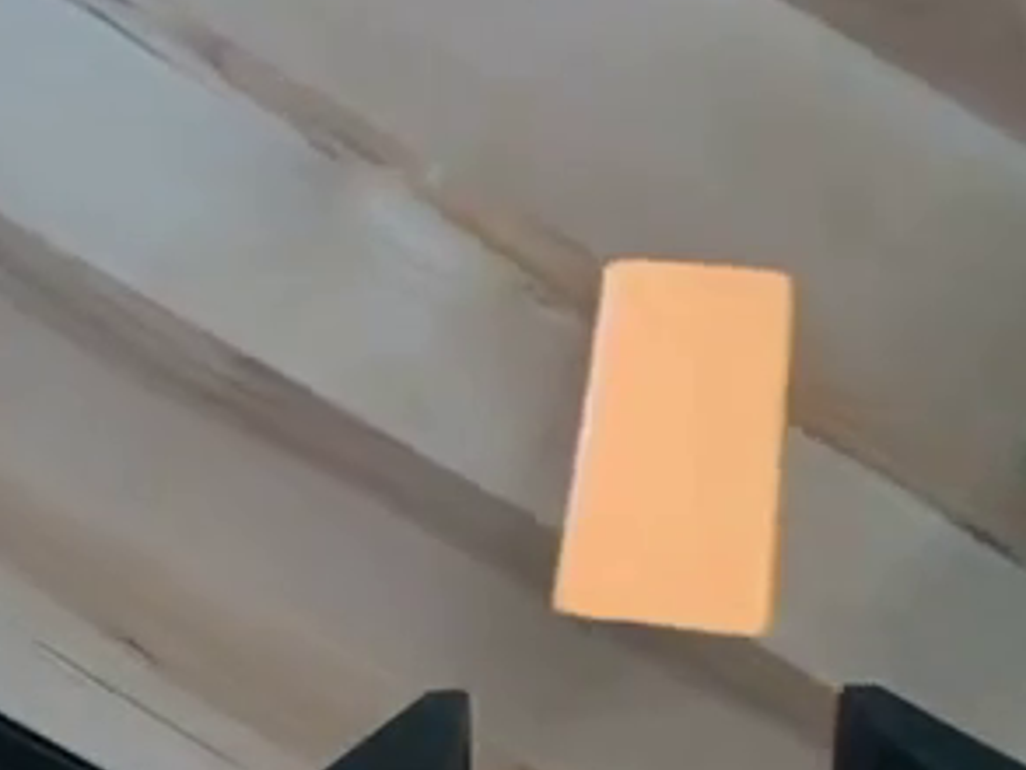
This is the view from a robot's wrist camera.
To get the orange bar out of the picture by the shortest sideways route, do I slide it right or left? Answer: Right.
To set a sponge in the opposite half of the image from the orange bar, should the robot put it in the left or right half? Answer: Left.
